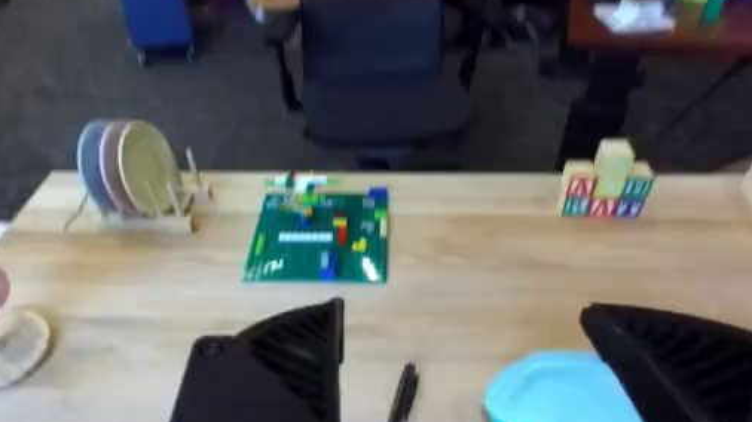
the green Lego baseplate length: 16.2 centimetres
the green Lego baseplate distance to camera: 63.3 centimetres
